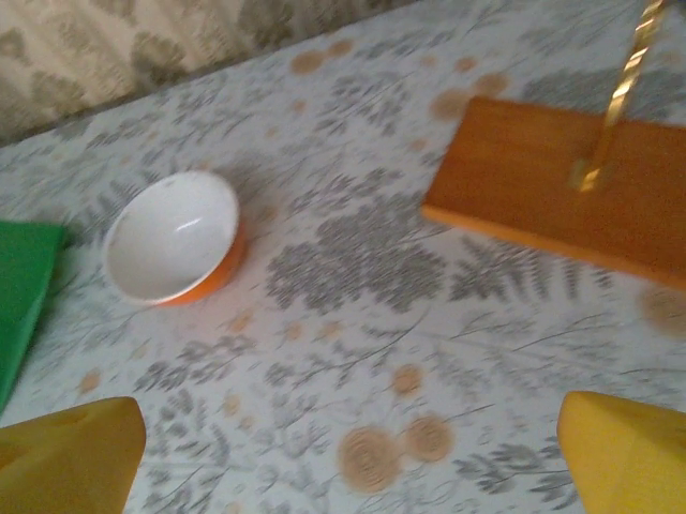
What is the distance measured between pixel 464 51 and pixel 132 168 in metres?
0.372

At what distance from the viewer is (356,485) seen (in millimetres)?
261

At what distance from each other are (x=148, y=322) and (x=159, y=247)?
0.214 ft

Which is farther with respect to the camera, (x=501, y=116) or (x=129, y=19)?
(x=129, y=19)

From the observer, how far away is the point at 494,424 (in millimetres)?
257

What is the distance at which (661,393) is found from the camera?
0.243 meters

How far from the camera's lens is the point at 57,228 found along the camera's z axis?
0.410 m

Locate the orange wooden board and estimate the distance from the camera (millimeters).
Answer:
(557, 198), 298 millimeters

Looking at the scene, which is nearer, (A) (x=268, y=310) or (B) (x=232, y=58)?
(A) (x=268, y=310)

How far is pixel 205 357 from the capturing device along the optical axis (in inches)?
12.96

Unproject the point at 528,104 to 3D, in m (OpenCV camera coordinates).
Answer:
(0.150, -0.125, 0.342)

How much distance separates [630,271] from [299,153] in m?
0.288

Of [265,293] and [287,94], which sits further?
[287,94]

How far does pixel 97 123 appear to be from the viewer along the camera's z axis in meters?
0.515

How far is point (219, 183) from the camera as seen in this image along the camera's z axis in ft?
1.102

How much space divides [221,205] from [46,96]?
0.361 m

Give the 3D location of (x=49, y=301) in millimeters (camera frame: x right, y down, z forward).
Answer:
(-285, 43, 397)

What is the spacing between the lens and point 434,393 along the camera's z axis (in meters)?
0.275
